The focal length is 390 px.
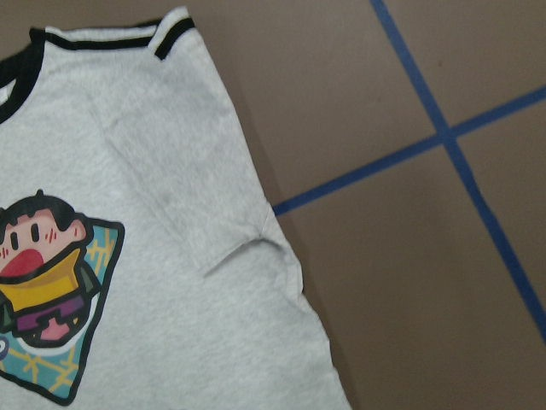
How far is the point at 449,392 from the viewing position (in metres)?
0.296

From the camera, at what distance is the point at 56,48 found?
0.414 meters

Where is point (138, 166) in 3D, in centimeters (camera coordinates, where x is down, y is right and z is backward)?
(-3.5, -13.0, -37.8)

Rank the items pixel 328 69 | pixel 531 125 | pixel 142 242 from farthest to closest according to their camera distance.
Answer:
1. pixel 142 242
2. pixel 328 69
3. pixel 531 125

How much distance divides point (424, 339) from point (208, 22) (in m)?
0.339

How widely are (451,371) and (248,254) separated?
18.2 centimetres

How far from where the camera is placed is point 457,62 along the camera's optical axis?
1.038 feet

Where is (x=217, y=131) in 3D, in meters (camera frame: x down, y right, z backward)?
(-0.066, -0.052, -0.358)

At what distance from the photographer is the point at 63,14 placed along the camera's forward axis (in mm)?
424

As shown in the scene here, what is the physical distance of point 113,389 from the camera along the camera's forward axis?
1.193 feet

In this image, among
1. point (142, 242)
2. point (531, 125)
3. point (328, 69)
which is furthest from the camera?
point (142, 242)

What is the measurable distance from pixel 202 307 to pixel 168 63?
225mm

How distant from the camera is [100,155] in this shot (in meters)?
0.392

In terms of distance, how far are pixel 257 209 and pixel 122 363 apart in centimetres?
19.2

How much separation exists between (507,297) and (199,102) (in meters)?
0.301

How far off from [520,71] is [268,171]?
0.214m

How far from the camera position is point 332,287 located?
32.5 centimetres

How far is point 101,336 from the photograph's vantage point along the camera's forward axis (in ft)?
1.222

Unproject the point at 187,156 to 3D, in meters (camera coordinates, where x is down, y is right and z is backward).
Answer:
(-0.044, -0.080, -0.366)

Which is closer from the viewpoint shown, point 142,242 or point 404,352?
point 404,352

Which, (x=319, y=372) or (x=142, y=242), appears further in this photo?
(x=142, y=242)

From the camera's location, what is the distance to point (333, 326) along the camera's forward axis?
322mm

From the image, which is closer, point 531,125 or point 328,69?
point 531,125
